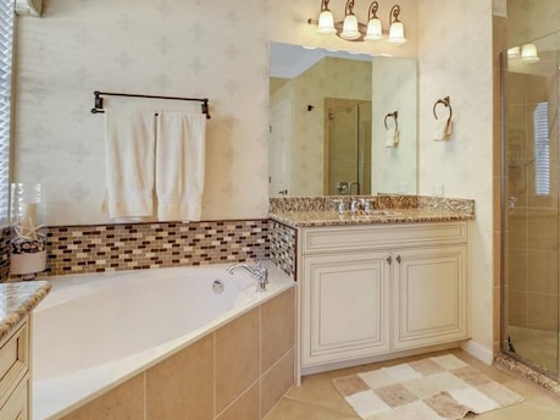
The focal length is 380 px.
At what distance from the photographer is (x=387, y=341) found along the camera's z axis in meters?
2.14

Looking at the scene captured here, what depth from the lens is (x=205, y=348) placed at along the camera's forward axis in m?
1.40

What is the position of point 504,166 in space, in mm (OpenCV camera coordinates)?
(1324, -255, 2176)

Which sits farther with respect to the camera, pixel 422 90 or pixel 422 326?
pixel 422 90

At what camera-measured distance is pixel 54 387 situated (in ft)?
3.39

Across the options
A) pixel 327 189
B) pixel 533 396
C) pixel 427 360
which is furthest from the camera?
pixel 327 189

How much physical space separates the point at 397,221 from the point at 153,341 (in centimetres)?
146

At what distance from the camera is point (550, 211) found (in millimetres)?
2261

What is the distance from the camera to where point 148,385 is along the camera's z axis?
1.18 meters

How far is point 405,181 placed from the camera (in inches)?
109

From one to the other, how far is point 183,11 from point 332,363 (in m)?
2.23

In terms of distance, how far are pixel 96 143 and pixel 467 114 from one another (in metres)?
2.22

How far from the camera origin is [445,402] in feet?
5.89

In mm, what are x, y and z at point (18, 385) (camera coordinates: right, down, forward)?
(-490, 330, 748)

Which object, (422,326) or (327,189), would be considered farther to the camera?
(327,189)

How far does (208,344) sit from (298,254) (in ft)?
2.36

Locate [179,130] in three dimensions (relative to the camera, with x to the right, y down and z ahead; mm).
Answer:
(-573, -462, 2233)

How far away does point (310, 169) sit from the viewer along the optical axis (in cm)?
258

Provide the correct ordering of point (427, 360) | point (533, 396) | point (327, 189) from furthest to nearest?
point (327, 189) > point (427, 360) > point (533, 396)

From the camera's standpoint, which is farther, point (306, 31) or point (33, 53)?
point (306, 31)

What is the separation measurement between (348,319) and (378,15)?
2.11m

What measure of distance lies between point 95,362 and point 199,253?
0.80m

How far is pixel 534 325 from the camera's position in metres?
2.24
